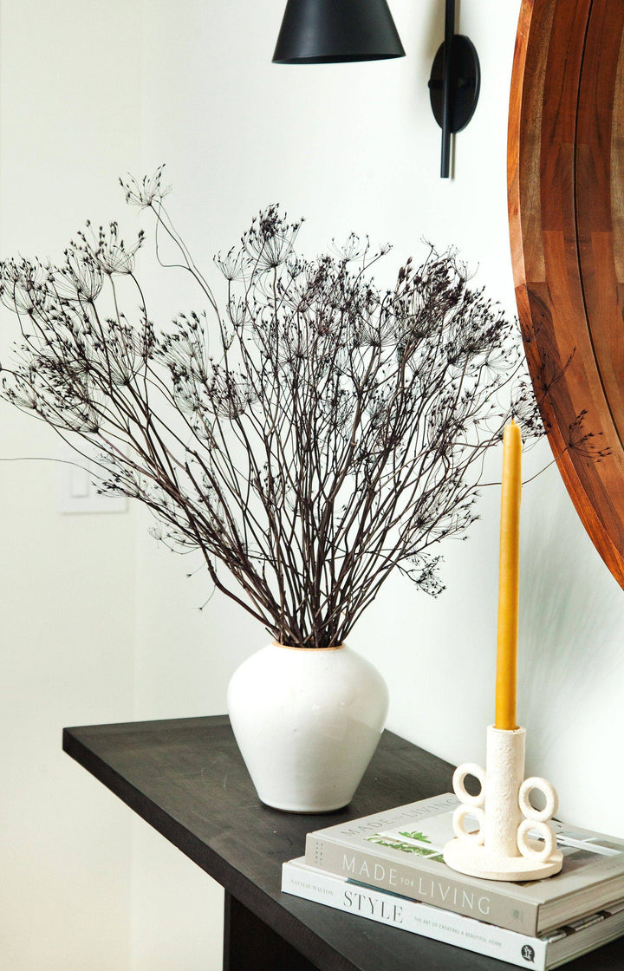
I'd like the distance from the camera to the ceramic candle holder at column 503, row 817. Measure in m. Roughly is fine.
1.2
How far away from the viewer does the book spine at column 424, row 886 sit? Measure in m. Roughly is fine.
1.2
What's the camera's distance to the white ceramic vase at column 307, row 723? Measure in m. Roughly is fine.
1.4
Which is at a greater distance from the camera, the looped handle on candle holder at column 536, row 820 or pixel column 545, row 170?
pixel column 545, row 170
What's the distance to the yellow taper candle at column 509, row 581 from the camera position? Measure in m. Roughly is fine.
1.2
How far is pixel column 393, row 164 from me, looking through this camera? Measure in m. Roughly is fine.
1.7
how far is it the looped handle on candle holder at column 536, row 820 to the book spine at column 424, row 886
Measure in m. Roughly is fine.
0.1
